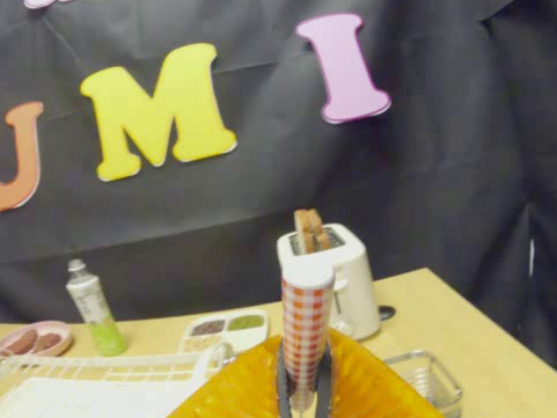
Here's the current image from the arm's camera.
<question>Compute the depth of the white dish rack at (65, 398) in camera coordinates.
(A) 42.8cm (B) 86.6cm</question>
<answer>A</answer>
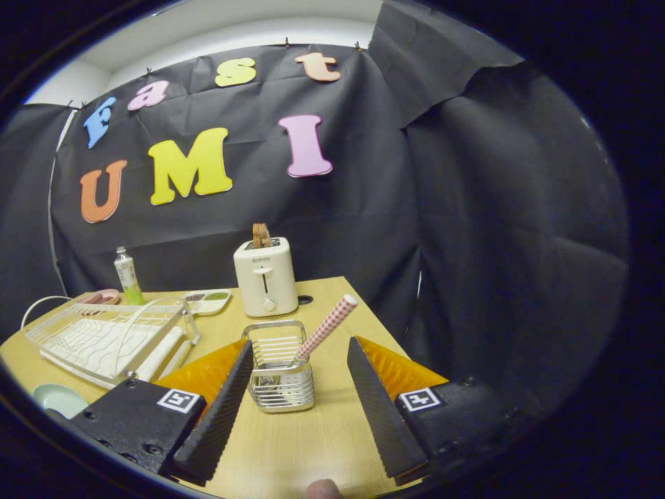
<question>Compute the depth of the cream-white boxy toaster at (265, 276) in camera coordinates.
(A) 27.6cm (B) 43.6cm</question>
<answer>B</answer>
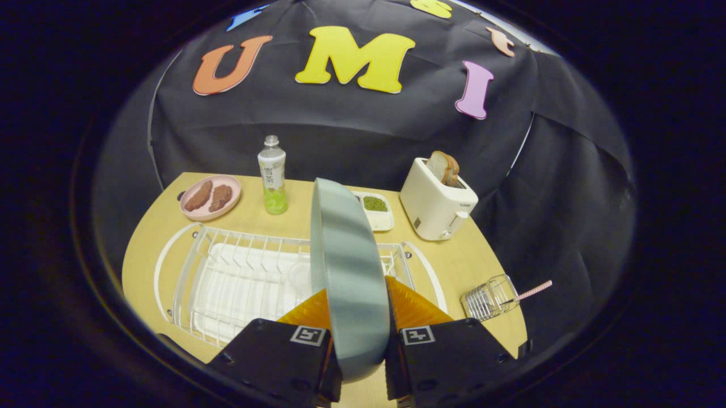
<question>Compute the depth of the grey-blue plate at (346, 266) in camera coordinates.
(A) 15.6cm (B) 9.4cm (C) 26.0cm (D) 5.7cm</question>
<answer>B</answer>
